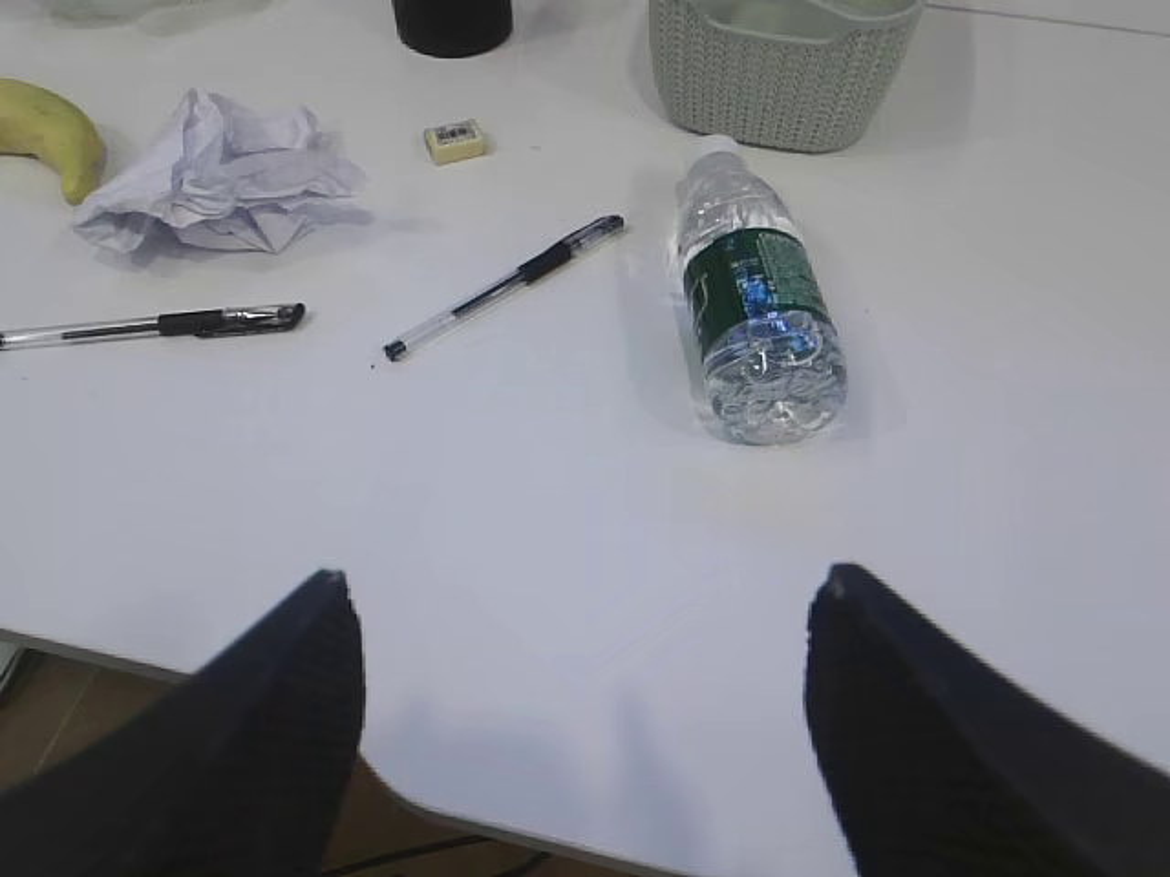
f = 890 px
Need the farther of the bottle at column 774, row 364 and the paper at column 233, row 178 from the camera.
paper
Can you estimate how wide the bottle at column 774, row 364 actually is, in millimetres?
54
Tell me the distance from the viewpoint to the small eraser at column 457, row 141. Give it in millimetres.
519
